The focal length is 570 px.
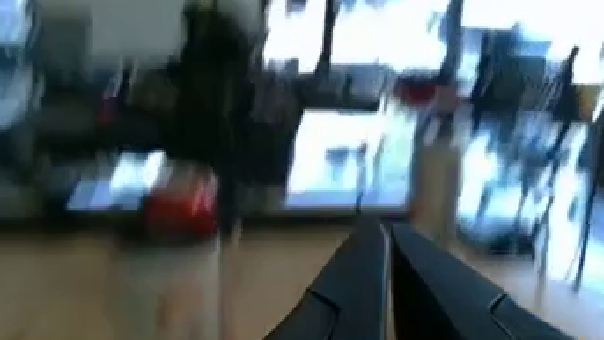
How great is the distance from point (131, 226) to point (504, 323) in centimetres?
73.2

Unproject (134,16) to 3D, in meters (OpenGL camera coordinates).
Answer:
(-0.716, 0.663, -2.494)

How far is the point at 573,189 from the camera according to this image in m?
3.53

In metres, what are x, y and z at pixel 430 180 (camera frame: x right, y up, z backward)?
(0.149, -0.012, -0.648)

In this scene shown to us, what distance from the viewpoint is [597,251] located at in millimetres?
3187

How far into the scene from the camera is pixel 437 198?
0.65m

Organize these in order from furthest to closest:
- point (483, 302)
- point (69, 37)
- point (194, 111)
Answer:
point (69, 37) → point (194, 111) → point (483, 302)

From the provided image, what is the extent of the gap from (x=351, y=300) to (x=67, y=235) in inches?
29.19

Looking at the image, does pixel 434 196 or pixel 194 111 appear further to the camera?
pixel 434 196

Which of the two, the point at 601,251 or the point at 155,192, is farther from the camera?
the point at 601,251

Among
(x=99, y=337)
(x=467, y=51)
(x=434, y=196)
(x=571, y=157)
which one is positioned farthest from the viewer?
(x=571, y=157)

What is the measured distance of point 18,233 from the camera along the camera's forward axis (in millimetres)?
751

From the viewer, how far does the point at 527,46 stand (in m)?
2.90

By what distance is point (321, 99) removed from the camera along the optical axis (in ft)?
3.94

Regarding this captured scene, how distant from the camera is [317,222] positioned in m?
0.80

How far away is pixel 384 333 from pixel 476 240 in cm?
71.5

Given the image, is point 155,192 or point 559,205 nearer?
point 155,192

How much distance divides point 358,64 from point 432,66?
16.41 inches

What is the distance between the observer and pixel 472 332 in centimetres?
6.4

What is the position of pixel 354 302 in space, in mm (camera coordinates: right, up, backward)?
(7, -16, -71)

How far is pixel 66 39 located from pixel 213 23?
213.3cm

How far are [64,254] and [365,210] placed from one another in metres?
0.41

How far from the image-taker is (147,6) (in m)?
2.49
